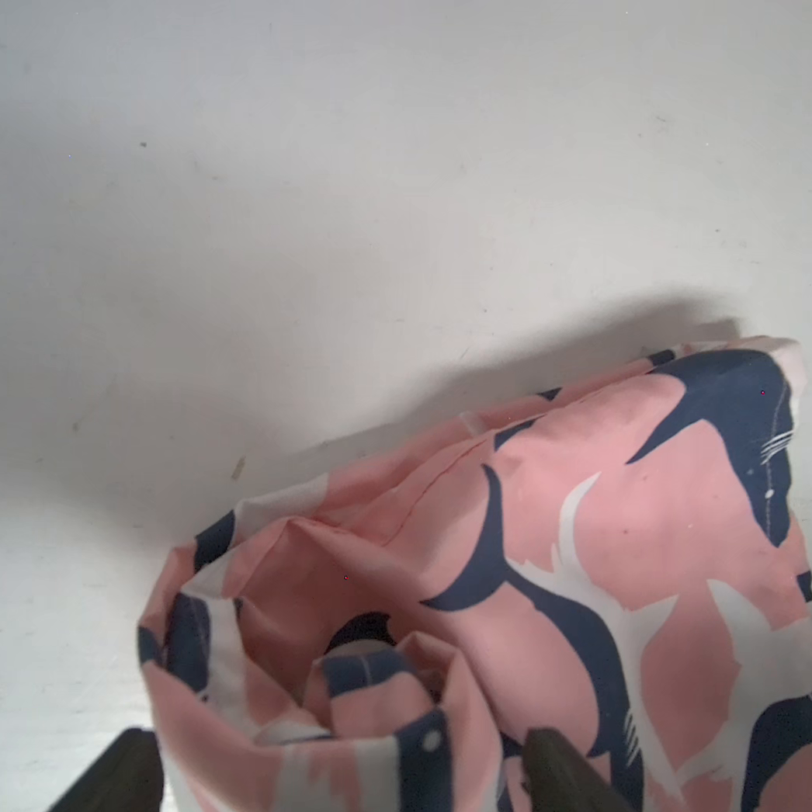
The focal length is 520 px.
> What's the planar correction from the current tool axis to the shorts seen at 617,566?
It's 9.8 cm right and 3.1 cm down in the gripper's frame.
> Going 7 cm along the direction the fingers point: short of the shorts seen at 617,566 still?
Yes.
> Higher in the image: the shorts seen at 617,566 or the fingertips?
The shorts seen at 617,566 is higher in the image.
